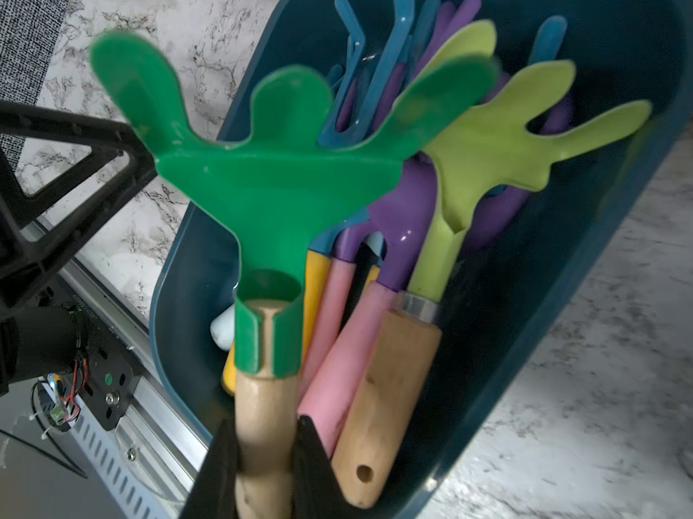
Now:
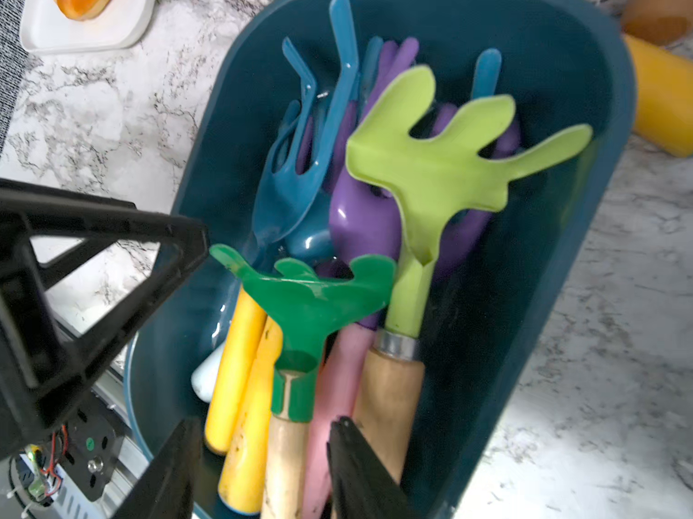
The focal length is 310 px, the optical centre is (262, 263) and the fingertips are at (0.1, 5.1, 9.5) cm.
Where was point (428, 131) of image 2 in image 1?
[478, 97]
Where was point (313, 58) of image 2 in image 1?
[364, 17]
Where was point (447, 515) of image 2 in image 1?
[438, 479]
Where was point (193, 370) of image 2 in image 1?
[212, 318]
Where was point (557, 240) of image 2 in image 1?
[592, 225]
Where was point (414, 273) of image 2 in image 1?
[444, 239]
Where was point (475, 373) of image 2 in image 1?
[487, 349]
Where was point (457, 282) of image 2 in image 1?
[485, 259]
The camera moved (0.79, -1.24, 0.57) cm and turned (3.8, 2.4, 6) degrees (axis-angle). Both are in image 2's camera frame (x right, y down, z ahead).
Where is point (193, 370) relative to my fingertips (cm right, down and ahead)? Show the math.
Match in image 1: (212, 318)
Lens distortion: small, but non-square pixels can throw off triangulation
Depth by eye ≈ 21.0 cm
Right of the camera ≈ -4.7 cm
Down from the camera ≈ 6.8 cm
Offset = (right, down, depth) - fingertips = (-4.7, 6.8, 21.0) - (0.1, 5.1, 9.5) = (-4.8, 1.7, 11.5) cm
Would closing now pinch that exact spot? no
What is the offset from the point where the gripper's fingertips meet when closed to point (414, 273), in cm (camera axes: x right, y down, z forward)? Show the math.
Match in image 1: (444, 239)
Lens distortion: small
Corrected for the turn = (444, 239) rotated by (-3.8, -2.4, -6) degrees = (424, 242)
Shift in y = 242 - 273 = -31 px
Pixels from centre = 242 - 263 = -21 px
Depth = (focal length * move down - pixels from centre * move ahead) / shift = (310 * (-1.24) - (-21) * 0.57) / (-31) = (-384.4 - (-11.97)) / (-31) = -372.43 / (-31) = 12.0 cm
Right of the camera = (x - centre x) * depth / focal length = (414 - 262) * 12.0 / 310 = 5.9 cm
Down from the camera = (y - centre y) * depth / focal length = (273 - 263) * 12.0 / 310 = 0.4 cm
Offset = (right, down, depth) - fingertips = (5.9, 0.4, 12.0) - (0.1, 5.1, 9.5) = (5.8, -4.7, 2.5) cm
Would closing now pinch that exact spot? no
